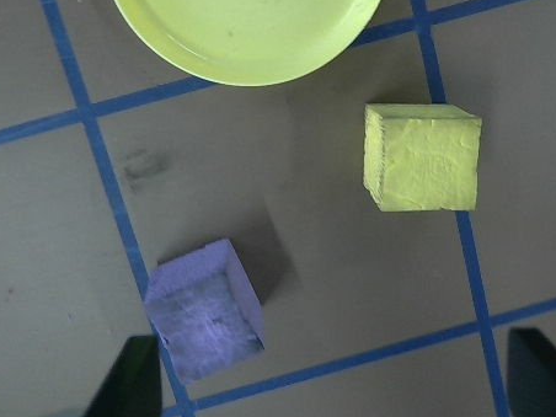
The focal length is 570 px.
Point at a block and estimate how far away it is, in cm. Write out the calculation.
Position in the image: (420, 145)
Edge pixels: (423, 105), (423, 209)
Span in the image = 209 - 105 = 104 px
Actual span ≈ 6.7 cm
Distance = focal length * actual span / span in the image = 570 * 6.7 / 104 = 36.7 cm
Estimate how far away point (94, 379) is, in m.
0.423
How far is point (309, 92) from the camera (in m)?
0.392
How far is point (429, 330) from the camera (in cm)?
43.3
